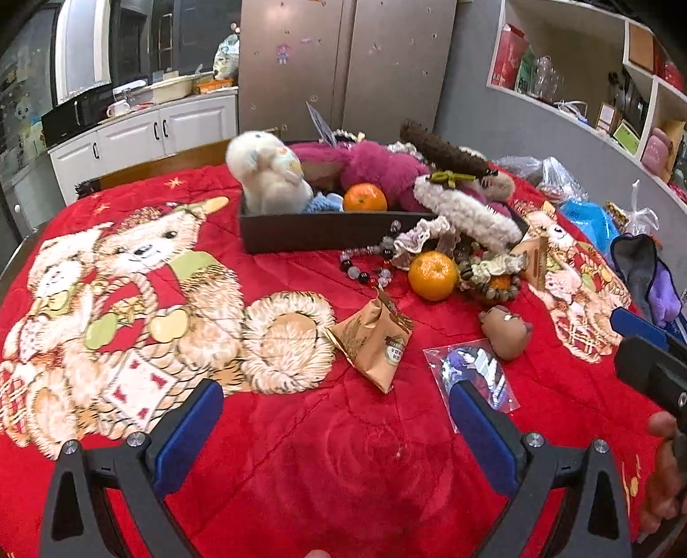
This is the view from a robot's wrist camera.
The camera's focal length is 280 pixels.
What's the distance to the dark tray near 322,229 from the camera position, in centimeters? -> Looks like 22.8 centimeters.
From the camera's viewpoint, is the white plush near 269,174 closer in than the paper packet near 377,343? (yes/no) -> No
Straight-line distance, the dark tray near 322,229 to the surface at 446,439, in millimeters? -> They're about 183 millimeters apart.
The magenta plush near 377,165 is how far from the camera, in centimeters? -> It's about 26.5 centimeters away.
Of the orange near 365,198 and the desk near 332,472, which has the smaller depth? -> The desk.
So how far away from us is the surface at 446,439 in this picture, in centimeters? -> It's roughly 13.5 centimeters from the lens.
